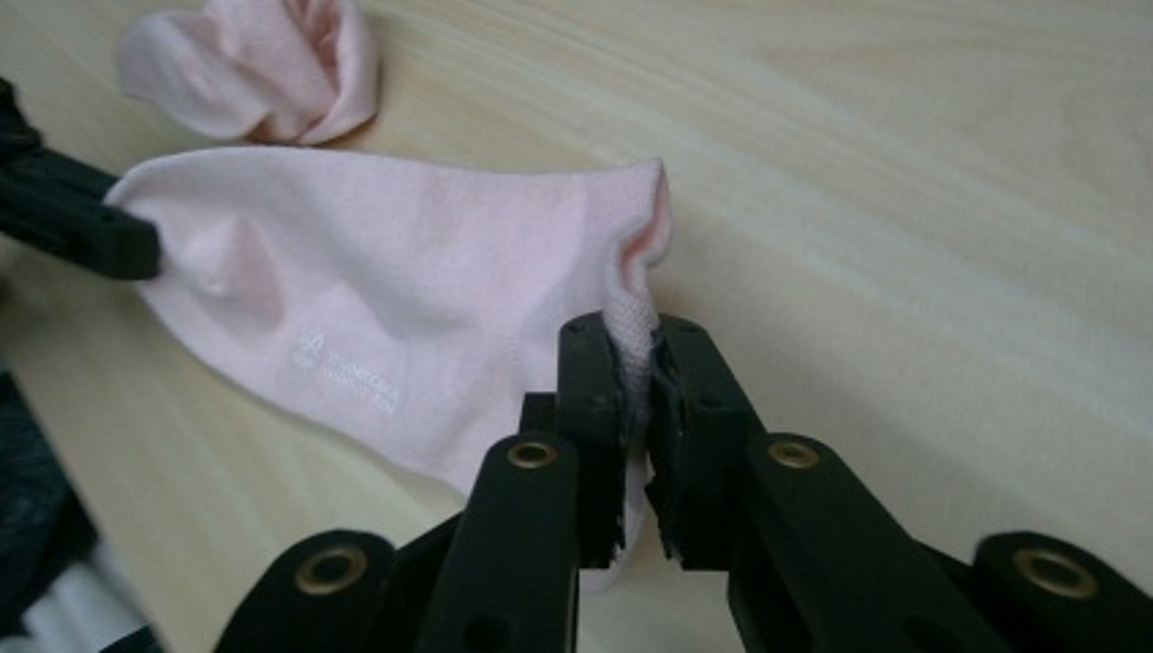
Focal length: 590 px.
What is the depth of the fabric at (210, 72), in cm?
19.9
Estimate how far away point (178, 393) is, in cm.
20.2
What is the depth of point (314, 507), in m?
0.170
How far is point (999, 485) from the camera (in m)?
0.121
